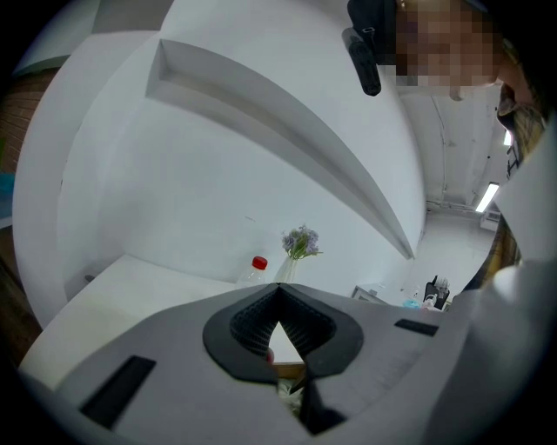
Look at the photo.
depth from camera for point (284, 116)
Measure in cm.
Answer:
Roughly 44.6 cm
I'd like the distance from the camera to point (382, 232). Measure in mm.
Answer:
Roughly 1150 mm
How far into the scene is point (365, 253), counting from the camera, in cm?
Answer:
Roughly 102.9 cm
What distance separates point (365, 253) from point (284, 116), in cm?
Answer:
Roughly 118.9 cm
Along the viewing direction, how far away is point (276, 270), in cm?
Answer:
Roughly 61.5 cm
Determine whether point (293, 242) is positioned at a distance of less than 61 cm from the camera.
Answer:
Yes
